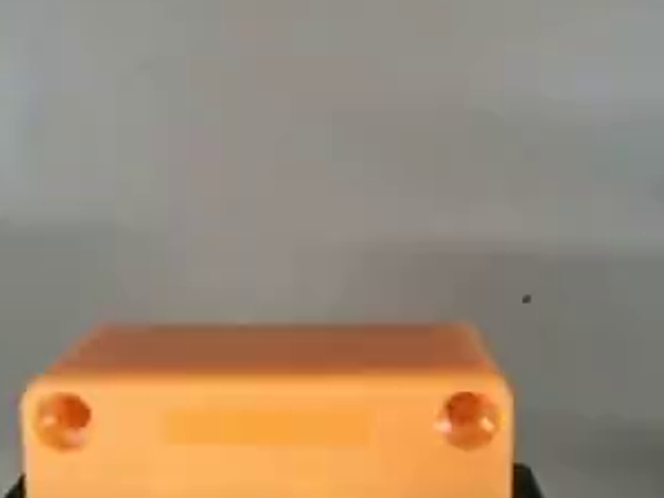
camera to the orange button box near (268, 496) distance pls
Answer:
124mm
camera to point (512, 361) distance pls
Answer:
325mm
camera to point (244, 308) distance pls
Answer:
318mm
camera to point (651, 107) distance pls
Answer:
313mm
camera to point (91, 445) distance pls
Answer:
123mm
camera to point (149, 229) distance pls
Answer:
312mm
